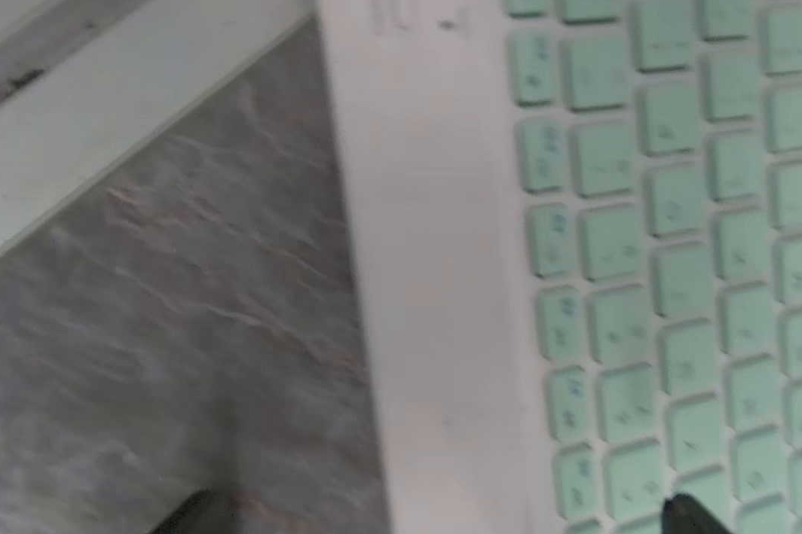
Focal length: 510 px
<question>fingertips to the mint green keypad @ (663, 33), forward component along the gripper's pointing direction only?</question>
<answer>58 millimetres</answer>
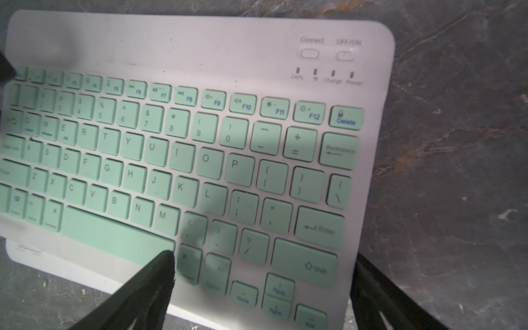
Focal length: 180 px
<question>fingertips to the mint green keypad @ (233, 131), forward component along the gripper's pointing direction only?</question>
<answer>31 millimetres</answer>
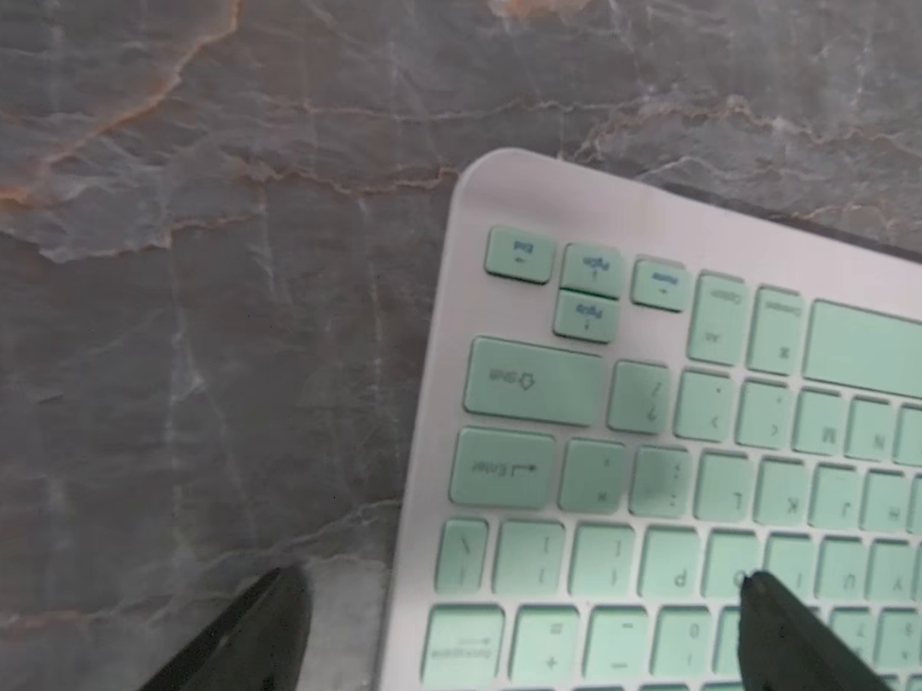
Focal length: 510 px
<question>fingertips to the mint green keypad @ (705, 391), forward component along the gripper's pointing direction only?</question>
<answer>39 millimetres</answer>
